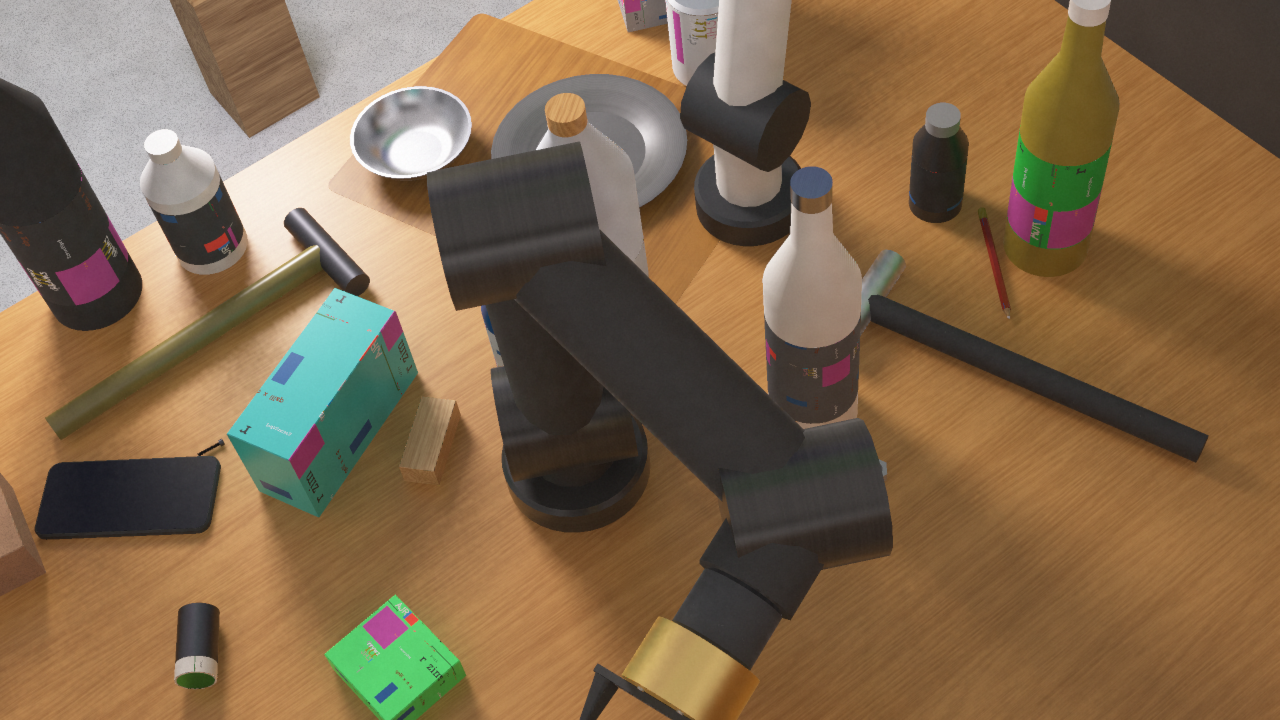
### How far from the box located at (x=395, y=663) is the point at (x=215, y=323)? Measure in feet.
Approximately 1.3 feet

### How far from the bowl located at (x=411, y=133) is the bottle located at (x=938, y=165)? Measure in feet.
Approximately 1.7 feet

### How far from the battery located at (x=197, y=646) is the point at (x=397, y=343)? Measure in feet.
Approximately 1.0 feet

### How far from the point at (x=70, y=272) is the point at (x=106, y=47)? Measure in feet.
Approximately 5.8 feet

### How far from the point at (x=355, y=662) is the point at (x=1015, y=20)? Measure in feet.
Approximately 3.0 feet

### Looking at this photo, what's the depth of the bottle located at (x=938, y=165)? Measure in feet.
Approximately 4.7 feet

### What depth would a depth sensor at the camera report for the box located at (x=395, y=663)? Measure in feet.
Approximately 4.1 feet

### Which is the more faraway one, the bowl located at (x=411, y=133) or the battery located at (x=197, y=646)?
The bowl

